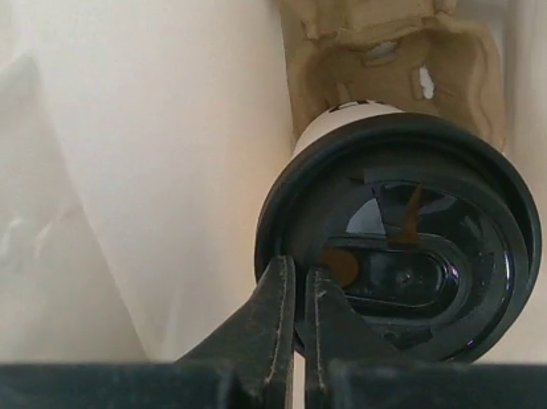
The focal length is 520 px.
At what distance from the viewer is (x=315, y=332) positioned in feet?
0.279

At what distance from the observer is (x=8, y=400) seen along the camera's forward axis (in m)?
0.034

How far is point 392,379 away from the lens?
1.31 inches

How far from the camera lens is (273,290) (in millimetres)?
104

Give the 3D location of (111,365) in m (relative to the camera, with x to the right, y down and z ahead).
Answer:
(-0.011, 0.011, 0.035)

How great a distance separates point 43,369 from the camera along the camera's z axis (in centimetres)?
3.5

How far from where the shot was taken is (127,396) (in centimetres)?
3.3

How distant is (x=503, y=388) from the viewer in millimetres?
32

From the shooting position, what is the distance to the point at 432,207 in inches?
7.44

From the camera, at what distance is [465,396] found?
3.2 centimetres
